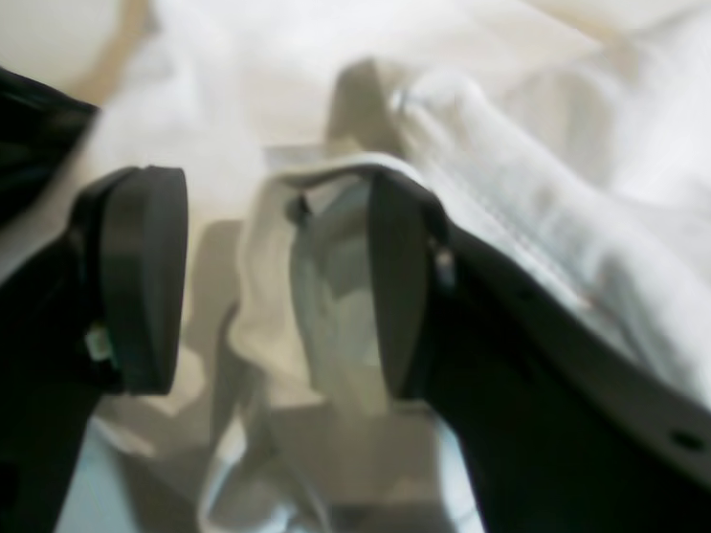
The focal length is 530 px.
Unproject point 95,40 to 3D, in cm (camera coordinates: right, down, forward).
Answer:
(-10.9, -9.5, 20.4)

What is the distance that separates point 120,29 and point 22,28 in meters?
0.041

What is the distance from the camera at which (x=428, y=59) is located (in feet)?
0.766

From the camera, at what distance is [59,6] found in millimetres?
201

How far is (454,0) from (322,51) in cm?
6.5

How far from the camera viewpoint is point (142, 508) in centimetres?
19.2

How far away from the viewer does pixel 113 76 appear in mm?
204

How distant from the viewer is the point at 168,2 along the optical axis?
206mm

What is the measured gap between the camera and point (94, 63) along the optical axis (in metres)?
0.203

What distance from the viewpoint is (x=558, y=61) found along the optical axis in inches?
9.69

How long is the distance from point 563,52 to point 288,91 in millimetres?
127

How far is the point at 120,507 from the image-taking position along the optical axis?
0.192 meters

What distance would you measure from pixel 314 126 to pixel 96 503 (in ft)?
0.551

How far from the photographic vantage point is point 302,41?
21.7 centimetres

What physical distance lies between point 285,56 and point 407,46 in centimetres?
5.5

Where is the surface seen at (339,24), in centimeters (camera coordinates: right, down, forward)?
(-0.8, -10.4, 22.4)

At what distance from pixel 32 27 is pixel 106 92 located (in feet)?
0.138

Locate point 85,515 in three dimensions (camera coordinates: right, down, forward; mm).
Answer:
(-105, 97, 192)
